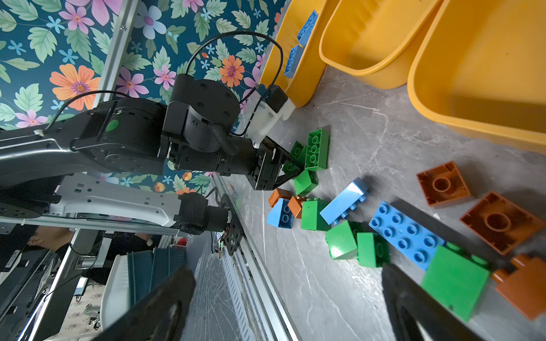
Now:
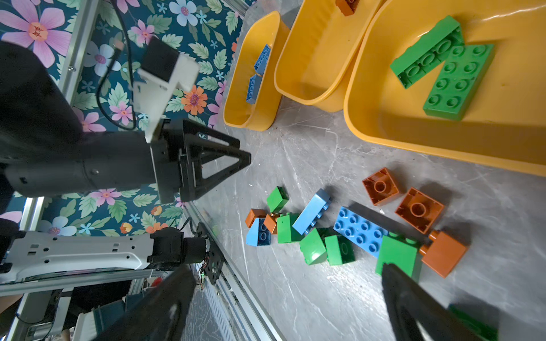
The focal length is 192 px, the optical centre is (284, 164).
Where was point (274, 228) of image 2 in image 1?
[298, 212]
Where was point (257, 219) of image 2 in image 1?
[281, 200]
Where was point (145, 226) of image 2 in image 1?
[175, 189]
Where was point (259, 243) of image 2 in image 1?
[280, 224]
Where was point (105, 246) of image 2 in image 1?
[139, 197]
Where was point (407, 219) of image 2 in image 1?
[478, 231]
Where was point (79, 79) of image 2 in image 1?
[129, 39]
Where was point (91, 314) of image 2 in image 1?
[126, 257]
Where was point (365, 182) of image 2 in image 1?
[420, 176]
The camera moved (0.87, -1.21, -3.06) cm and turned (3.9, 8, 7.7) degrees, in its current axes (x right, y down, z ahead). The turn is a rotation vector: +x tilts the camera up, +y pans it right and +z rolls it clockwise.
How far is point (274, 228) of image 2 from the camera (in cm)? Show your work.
In image 1: (298, 212)
Lens distortion: small
Without the rotation = (298, 212) rotated by (-3.9, -8, -7.7) degrees = (279, 225)
Shift in x = 279 − 274 = 5 px, too small to triangulate
Depth ≈ 32.6 cm
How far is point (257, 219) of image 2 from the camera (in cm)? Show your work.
In image 1: (281, 200)
Lens distortion: small
Without the rotation = (281, 200) rotated by (-3.9, -8, -7.7) degrees = (260, 216)
Shift in x = 260 − 257 = 3 px, too small to triangulate
Depth ≈ 36.4 cm
